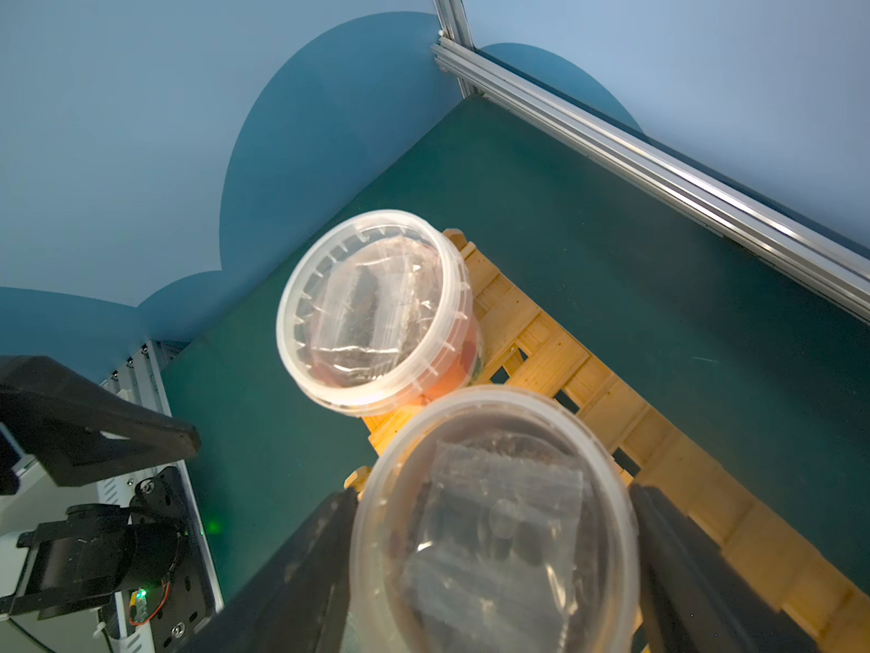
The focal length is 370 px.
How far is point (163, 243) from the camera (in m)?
0.557
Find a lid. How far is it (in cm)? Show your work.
Location: (492, 554)
Edge pixels: (355, 519), (634, 519)
Apparent span = 634 - 355 = 279 px
Actual span ≈ 6.7 cm
Distance from the camera = focal length · actual span / apparent span = 370 · 6.7 / 279 = 8.9 cm
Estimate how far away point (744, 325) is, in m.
0.413
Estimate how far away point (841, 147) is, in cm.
31.2
